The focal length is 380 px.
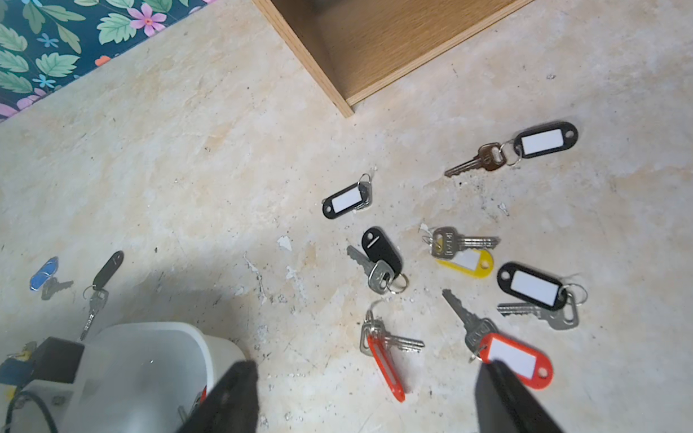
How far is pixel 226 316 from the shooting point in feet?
1.283

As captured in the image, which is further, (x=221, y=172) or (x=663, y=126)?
(x=221, y=172)

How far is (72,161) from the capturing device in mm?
597

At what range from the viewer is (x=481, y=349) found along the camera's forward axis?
0.941 ft

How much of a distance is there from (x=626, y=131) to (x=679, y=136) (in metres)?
0.033

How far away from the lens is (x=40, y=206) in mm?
594

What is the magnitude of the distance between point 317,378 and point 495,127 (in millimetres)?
252

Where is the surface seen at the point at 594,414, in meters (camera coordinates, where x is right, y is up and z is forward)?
(0.157, -0.115, 0.253)

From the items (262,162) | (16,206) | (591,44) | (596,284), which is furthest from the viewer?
(16,206)

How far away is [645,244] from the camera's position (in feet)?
0.861

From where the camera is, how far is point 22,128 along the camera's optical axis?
707 millimetres

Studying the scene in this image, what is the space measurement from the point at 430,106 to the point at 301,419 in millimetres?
281

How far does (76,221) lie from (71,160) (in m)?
0.118

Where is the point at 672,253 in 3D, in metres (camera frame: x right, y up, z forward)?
(0.221, -0.023, 0.255)

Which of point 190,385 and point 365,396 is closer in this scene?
point 365,396

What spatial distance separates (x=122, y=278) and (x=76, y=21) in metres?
0.419

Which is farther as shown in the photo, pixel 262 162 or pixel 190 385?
pixel 262 162

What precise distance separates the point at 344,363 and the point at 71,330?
36.0 centimetres

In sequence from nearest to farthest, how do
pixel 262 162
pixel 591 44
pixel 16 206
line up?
1. pixel 591 44
2. pixel 262 162
3. pixel 16 206

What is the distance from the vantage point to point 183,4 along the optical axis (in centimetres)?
58.7

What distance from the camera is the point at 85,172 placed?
571 millimetres

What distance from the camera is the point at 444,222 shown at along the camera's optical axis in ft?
1.063

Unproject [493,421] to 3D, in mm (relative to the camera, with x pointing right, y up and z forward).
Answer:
(31, -39, 84)
